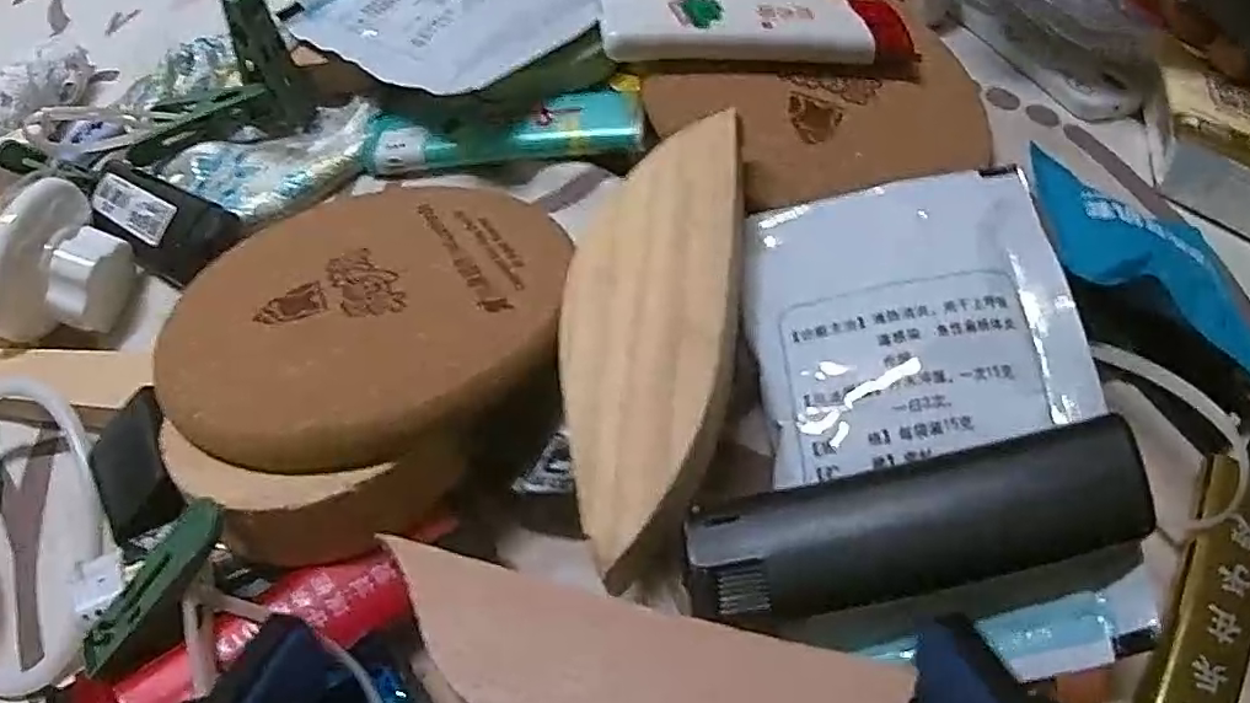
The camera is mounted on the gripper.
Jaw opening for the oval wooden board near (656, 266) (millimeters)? 31 mm wide.
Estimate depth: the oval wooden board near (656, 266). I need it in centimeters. Depth: 13.8 cm.
